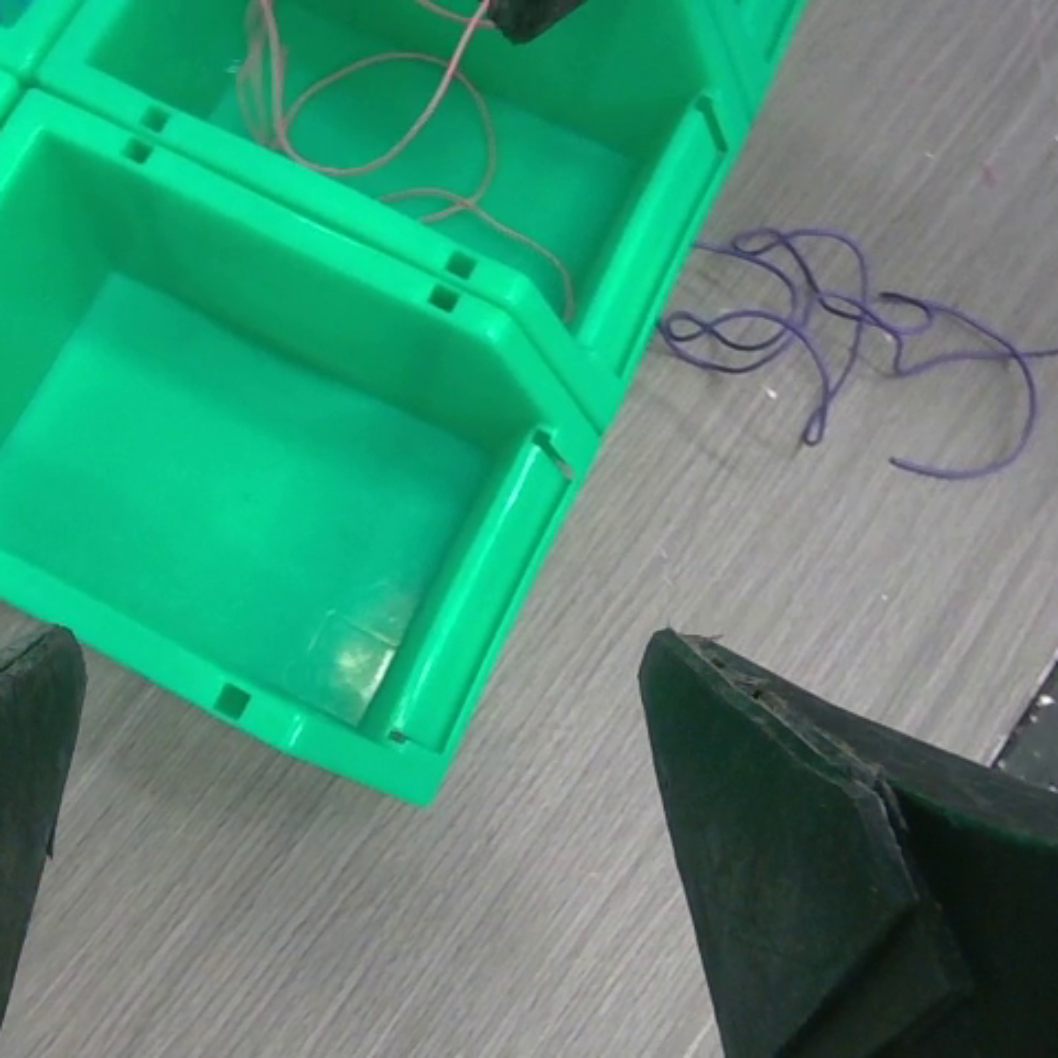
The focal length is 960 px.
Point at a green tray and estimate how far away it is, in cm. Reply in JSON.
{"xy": [177, 417], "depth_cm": 31.1}
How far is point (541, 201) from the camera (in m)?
0.333
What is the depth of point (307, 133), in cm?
33.4
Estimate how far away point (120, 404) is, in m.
0.311
